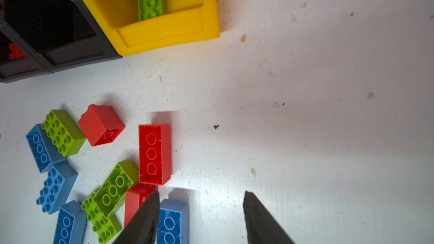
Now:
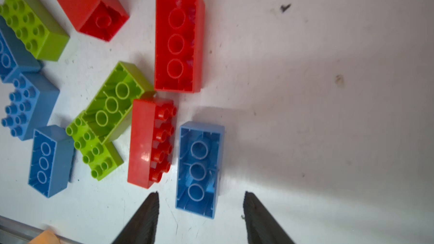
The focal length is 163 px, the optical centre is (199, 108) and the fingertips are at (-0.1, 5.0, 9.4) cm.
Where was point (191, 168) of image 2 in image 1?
[165, 236]
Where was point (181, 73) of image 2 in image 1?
[155, 171]
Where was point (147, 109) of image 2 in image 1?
[134, 197]
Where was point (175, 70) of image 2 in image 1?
[151, 169]
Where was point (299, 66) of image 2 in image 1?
[229, 162]
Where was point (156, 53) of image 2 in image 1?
[140, 159]
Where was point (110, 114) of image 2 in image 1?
[112, 197]
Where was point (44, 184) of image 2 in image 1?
out of view
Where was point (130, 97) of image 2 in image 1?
[125, 186]
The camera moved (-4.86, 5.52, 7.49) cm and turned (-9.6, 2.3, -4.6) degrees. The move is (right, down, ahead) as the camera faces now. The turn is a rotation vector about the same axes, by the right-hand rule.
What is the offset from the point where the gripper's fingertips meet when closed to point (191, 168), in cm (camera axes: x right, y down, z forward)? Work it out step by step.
Same point in image 1: (165, 236)
Lens distortion: small
Without the rotation = (165, 236) rotated by (9.6, -2.3, 4.6) degrees = (154, 195)
Parallax in x = 154 − 191 = -37 px
Pixels from centre = 154 − 199 = -45 px
Depth = (focal length × move right − pixels from centre × move ahead) ÷ parallax = (163 × (-4.86) − (-45) × 7.49) ÷ (-37) = (-792.18 − (-337.05)) ÷ (-37) = -455.13 ÷ (-37) = 12.3 cm
Right of the camera ≈ -0.6 cm
Down from the camera ≈ 4.2 cm
From the fingertips = (right, down, depth) − fingertips = (-0.6, 4.2, 12.3) − (-0.1, 5.0, 9.4) = (-0.5, -0.8, 2.9) cm
Between the fingers? no
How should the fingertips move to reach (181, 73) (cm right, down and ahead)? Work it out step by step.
Same point in image 1: (155, 171)
Lens distortion: small, but non-square pixels can throw off triangulation
Depth ≈ 11.7 cm
Right of the camera = (x − centre x) × depth ÷ focal length = (181 − 199) × 11.7 ÷ 163 = -1.3 cm
Down from the camera = (y − centre y) × depth ÷ focal length = (73 − 108) × 11.7 ÷ 163 = -2.5 cm
From the fingertips = (right, down, depth) − fingertips = (-1.3, -2.5, 11.7) − (-0.1, 5.0, 9.4) = (-1.2, -7.5, 2.3) cm
Between the fingers? no
